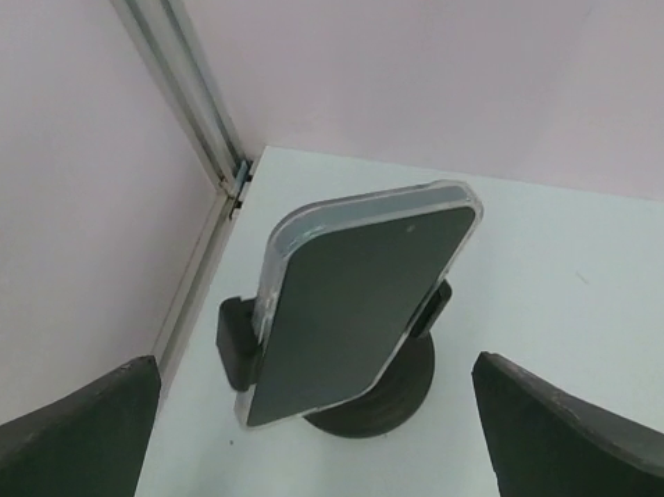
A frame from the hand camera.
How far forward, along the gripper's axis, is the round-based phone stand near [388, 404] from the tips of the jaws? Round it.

9 centimetres

